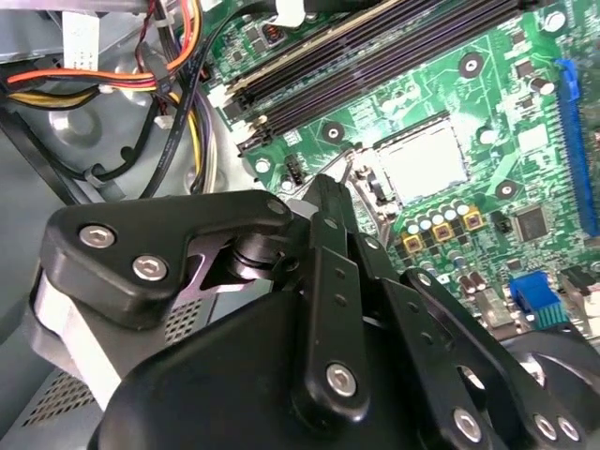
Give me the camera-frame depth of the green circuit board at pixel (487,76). 18.5cm.
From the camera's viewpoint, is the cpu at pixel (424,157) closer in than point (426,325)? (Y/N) N.
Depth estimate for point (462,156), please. 20.2cm.
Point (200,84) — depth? 19.2cm.
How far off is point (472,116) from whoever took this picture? 19.5cm.
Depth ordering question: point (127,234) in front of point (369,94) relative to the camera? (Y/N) Y.
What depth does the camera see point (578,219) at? 22.2cm.
